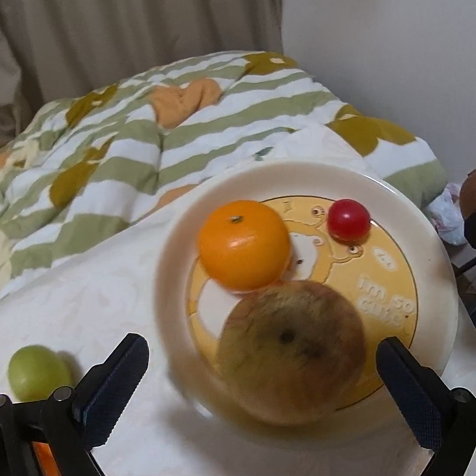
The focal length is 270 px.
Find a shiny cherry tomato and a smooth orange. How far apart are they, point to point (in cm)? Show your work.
Shiny cherry tomato: pixel (349, 219), depth ≈ 17.6 cm
Smooth orange: pixel (244, 244), depth ≈ 14.4 cm
Offset across the image ≈ 7.1 cm
Depth offset = 17.6 - 14.4 = 3.2 cm
Distance = √(offset across the image² + depth offset²) = √(7.1² + 3.2²) = 7.8 cm
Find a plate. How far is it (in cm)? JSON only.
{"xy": [436, 263], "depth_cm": 15.7}
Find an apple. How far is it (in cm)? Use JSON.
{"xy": [292, 353], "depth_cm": 10.0}
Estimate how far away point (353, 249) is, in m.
0.19
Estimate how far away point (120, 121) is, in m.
0.60
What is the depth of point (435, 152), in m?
0.56
